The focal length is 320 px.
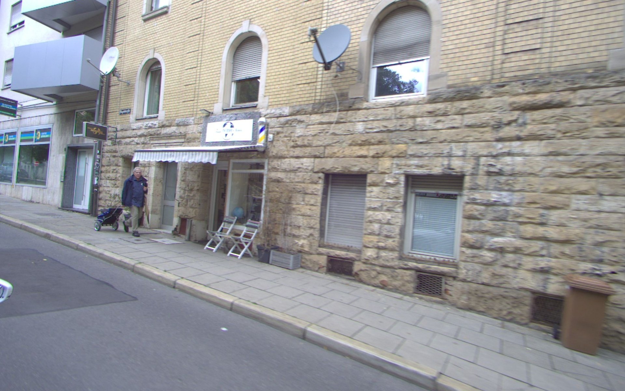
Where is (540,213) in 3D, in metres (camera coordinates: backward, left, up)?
(-4.81, -3.39, -0.13)

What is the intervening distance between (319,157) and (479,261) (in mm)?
3573

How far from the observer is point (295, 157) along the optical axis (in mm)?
7170

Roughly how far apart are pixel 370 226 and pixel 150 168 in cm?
733

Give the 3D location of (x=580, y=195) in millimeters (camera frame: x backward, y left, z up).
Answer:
(-4625, -3835, 115)

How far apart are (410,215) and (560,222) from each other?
231 centimetres

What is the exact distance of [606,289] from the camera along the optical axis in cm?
403

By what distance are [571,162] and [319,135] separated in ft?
14.2

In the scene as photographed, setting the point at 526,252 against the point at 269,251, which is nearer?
the point at 526,252

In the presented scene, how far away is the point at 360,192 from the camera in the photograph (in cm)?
669

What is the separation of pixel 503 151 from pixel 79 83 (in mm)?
12589

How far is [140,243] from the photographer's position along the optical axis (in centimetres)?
771

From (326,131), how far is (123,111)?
26.6 ft

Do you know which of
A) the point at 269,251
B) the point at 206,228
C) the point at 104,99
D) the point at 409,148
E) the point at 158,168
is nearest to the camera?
the point at 409,148

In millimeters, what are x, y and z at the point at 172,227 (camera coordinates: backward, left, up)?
(-9501, 4188, -655)

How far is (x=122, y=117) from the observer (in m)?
11.0

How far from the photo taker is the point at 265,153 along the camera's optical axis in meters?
7.56

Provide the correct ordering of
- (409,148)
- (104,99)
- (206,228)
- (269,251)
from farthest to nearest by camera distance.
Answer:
(104,99), (206,228), (269,251), (409,148)

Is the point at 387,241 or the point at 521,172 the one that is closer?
the point at 521,172

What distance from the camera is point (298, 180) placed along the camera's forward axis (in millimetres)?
7097

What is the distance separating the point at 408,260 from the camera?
588 centimetres

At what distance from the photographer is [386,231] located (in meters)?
6.02

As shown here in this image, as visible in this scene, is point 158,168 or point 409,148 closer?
point 409,148
